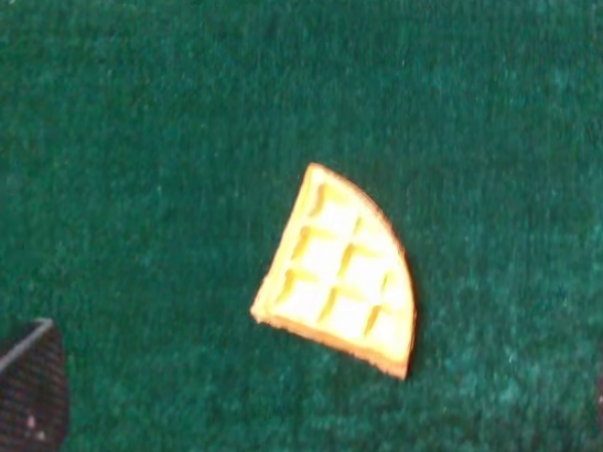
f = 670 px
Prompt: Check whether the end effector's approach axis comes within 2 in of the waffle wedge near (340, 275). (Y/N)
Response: N

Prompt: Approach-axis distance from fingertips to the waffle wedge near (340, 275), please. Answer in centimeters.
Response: About 19.1 cm.

